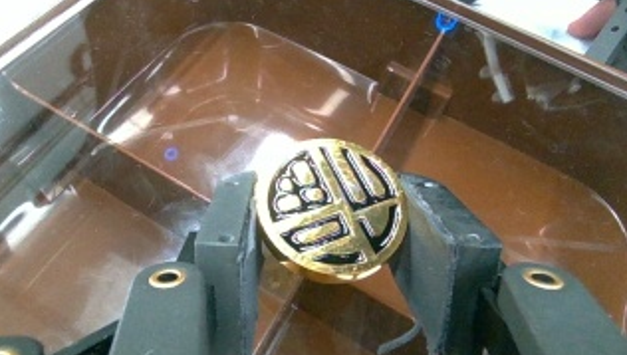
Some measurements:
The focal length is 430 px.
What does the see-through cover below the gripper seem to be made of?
Clear plastic or glass
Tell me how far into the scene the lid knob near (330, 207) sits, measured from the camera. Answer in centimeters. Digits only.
9.5
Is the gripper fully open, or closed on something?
The gripper is closed on a round gold object.
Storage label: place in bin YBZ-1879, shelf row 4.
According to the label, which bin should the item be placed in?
The item should go in bin YBZ-1879.
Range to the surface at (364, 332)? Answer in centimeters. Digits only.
16.4
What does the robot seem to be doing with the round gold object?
Gripping it, perhaps to lift a lid
